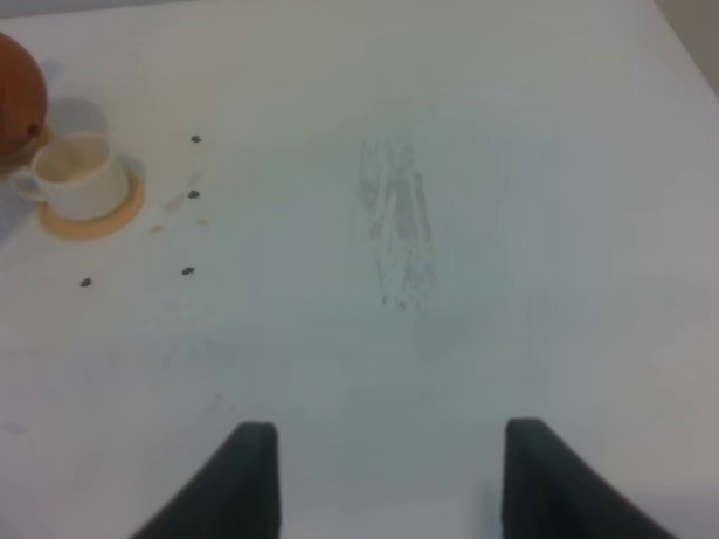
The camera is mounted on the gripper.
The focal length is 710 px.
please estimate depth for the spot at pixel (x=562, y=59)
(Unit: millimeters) That's 602 millimeters.
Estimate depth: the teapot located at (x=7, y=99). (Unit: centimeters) The camera is 47.9 centimeters from the teapot located at (x=7, y=99).
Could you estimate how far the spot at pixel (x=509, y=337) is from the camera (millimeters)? Its depth is about 431 millimeters.
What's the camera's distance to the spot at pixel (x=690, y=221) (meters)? It's about 0.483 meters away.
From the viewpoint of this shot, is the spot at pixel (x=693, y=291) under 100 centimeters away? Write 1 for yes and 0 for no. 1
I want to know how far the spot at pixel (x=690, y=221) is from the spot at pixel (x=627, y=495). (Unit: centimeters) My estimate is 41.8 centimeters.
